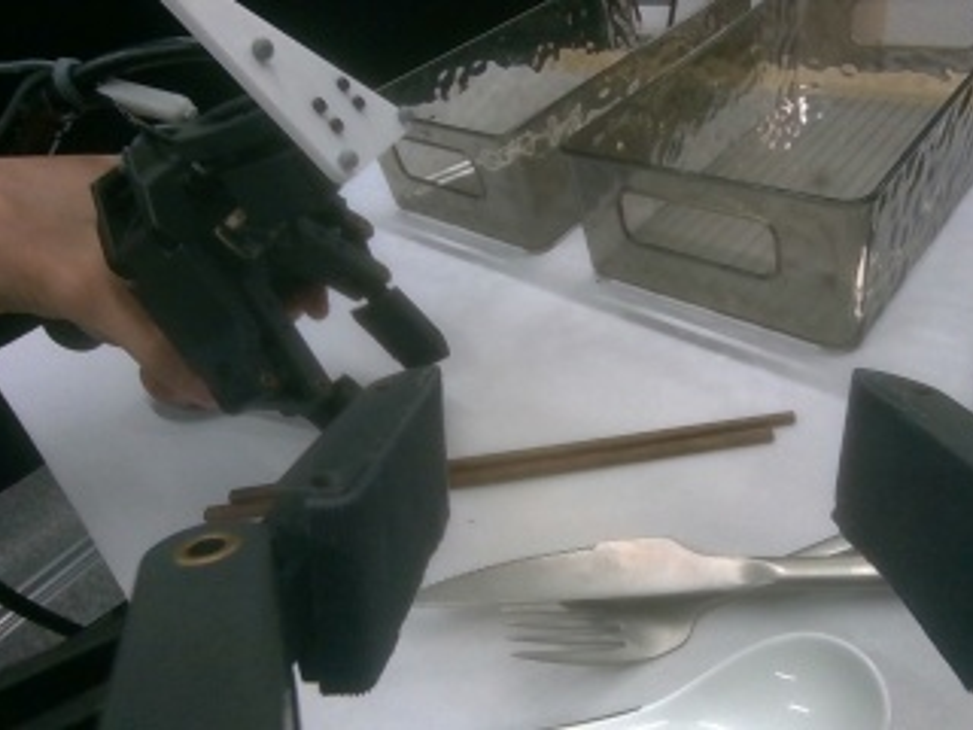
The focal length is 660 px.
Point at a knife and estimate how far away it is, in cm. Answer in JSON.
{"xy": [621, 570], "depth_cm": 22.0}
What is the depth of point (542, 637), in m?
0.224
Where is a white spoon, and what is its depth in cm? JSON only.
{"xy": [801, 682], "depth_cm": 18.5}
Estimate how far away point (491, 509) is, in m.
0.269
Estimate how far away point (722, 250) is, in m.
0.318
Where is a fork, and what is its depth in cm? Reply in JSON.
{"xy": [600, 631], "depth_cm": 21.7}
